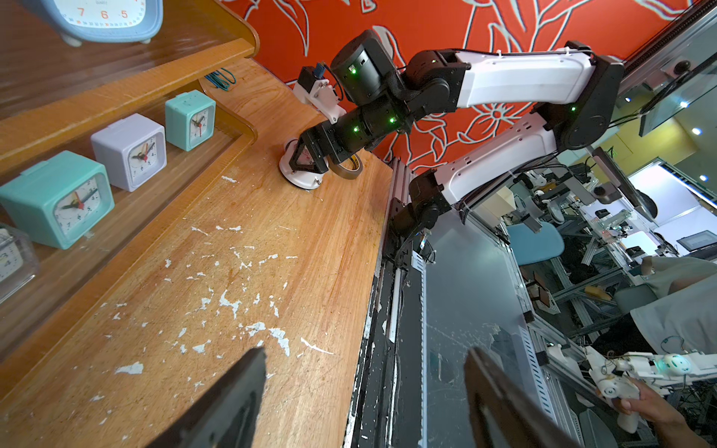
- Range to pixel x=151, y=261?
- about 281 millimeters
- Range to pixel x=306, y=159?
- about 456 millimeters
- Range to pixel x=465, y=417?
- about 405 millimeters
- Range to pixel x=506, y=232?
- about 1019 millimeters
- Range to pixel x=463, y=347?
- about 496 millimeters
